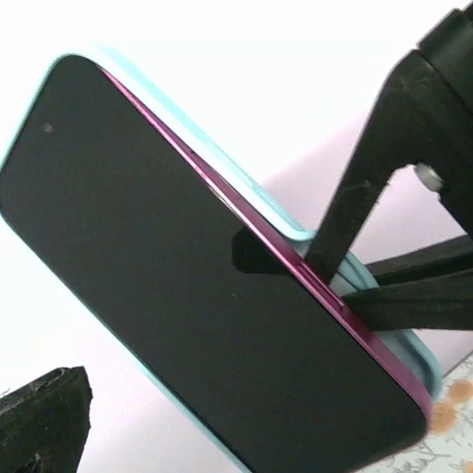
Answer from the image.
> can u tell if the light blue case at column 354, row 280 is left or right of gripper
right
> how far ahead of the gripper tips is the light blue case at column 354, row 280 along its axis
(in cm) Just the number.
3.3
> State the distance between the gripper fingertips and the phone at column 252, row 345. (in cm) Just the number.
3.6
